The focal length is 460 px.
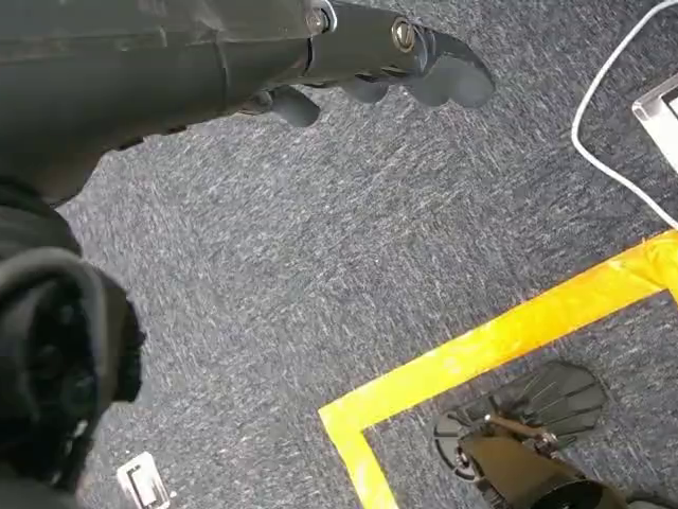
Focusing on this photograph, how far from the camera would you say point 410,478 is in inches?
25.63

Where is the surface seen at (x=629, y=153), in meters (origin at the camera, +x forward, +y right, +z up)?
(0.508, 0.349, 0.122)

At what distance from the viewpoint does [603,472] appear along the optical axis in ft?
1.678

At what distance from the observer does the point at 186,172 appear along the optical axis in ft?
2.819

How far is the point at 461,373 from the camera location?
2.002ft

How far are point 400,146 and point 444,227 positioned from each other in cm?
13.6

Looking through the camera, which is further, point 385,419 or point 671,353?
point 385,419

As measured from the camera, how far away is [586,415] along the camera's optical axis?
0.515 m

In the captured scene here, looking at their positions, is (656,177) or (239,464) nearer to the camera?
(656,177)

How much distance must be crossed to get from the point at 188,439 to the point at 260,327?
0.276 m

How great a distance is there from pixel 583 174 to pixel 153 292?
2.526 ft

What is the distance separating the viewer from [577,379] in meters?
0.523

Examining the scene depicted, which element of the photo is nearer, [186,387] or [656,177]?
[656,177]

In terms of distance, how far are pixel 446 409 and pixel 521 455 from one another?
0.933ft

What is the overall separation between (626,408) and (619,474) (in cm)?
8.0

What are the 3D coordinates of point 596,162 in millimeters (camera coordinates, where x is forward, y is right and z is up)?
(524, 316, 113)

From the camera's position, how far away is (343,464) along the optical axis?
70.6 cm

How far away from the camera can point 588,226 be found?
0.532 metres

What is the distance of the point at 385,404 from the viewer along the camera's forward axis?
670 millimetres

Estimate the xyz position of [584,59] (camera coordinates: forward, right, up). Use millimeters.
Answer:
(535, 306, 244)

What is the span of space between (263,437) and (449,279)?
426 millimetres
